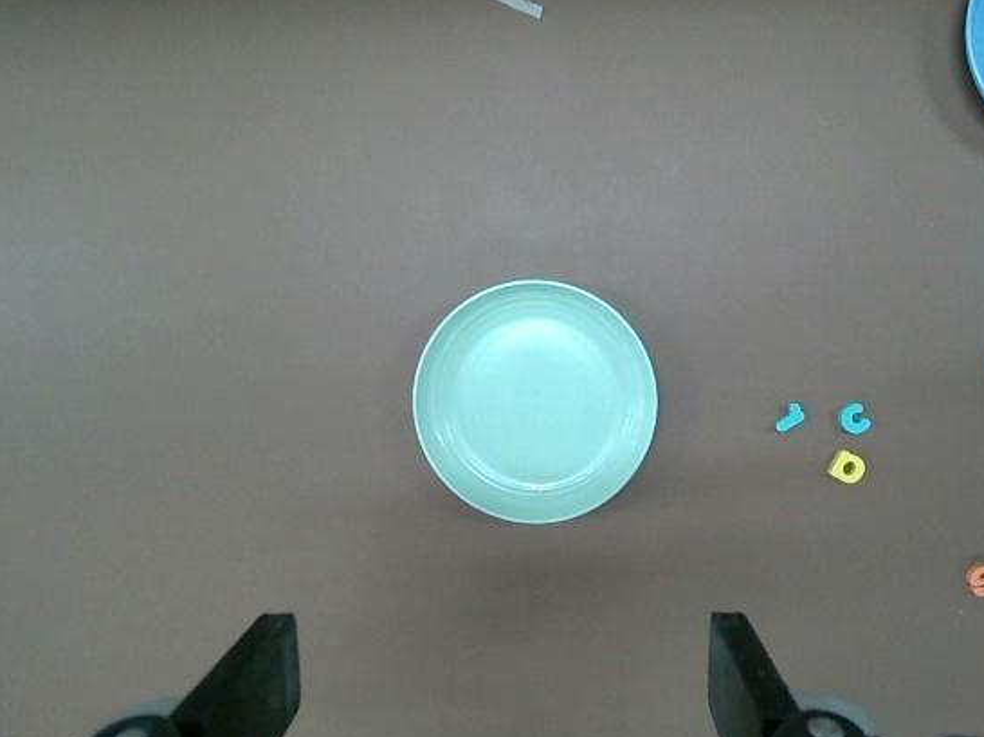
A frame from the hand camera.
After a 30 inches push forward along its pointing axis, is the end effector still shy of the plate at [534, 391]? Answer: nope
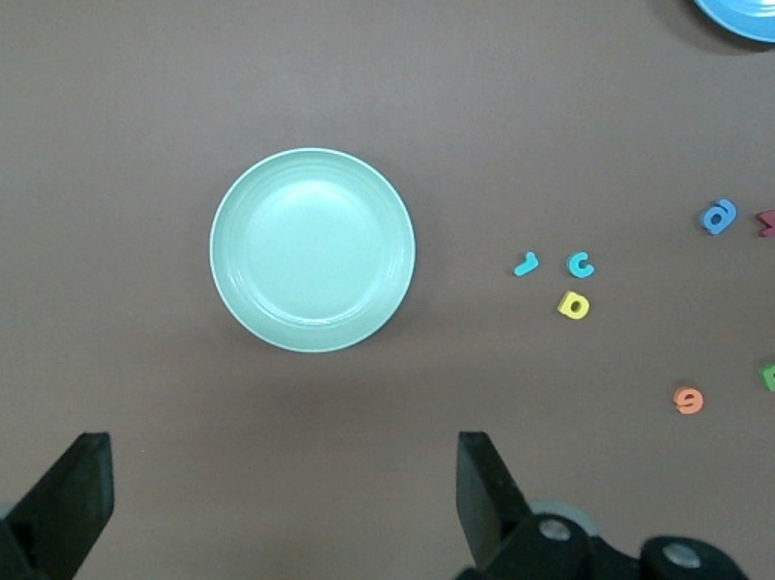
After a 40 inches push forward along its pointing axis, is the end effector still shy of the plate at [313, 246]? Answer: nope
